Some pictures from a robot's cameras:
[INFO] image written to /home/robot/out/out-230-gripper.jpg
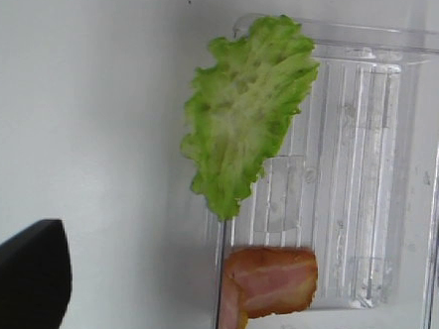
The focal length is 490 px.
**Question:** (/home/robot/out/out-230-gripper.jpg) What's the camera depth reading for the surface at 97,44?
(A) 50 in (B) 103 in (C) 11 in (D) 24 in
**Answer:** C

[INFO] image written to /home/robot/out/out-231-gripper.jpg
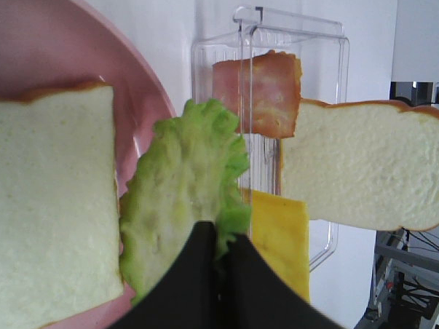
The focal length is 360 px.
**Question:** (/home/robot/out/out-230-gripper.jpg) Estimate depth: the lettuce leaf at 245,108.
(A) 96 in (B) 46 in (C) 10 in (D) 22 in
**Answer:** C

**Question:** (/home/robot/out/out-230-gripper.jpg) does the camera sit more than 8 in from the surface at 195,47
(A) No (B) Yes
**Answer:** B

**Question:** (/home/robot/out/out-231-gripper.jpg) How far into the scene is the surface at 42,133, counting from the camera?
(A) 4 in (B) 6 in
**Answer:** B

